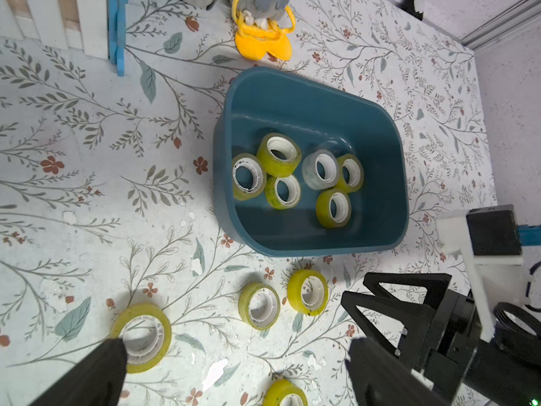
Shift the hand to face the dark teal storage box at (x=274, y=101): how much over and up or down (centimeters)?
right: 3.5 cm / up: 6.5 cm

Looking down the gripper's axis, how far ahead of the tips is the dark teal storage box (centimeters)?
~24.1 cm

